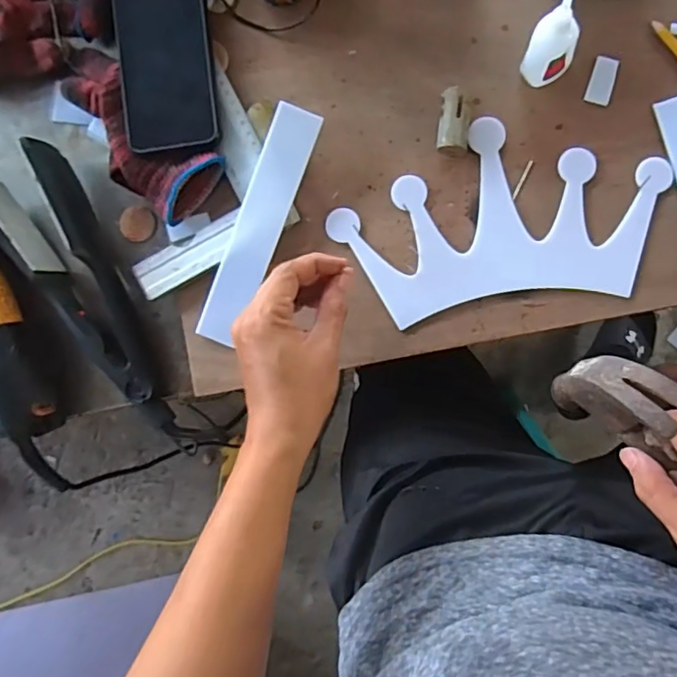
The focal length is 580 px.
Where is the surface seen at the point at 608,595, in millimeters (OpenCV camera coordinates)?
(185, 175, 384)

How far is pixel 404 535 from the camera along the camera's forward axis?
481 millimetres

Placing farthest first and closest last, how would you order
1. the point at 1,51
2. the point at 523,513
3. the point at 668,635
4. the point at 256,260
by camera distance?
1. the point at 1,51
2. the point at 256,260
3. the point at 523,513
4. the point at 668,635

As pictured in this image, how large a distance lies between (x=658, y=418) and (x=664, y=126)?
0.271 meters

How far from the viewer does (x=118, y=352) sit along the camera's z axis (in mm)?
536

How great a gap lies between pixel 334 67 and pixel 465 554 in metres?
0.421

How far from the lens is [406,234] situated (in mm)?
495

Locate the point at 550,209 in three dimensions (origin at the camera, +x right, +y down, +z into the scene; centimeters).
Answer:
(18.0, -10.9, 47.1)

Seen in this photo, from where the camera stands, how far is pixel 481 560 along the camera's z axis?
0.430 m

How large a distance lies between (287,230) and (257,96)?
0.406 ft

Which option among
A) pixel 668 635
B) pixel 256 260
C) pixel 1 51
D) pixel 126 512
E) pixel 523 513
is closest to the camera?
pixel 668 635

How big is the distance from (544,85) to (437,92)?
90 mm

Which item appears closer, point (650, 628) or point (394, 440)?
point (650, 628)

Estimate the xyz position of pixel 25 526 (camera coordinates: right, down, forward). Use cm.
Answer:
(-68.7, 41.5, 138.7)

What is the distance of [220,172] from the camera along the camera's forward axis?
517 millimetres

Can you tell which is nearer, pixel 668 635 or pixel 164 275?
pixel 668 635

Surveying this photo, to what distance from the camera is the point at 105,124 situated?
0.530 metres

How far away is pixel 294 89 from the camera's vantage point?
1.692ft

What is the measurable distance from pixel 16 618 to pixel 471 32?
4.707ft

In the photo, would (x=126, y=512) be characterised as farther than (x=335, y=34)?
Yes

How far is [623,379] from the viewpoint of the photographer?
0.353 meters

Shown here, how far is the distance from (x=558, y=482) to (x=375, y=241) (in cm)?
25.5

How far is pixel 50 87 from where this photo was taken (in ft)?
1.860
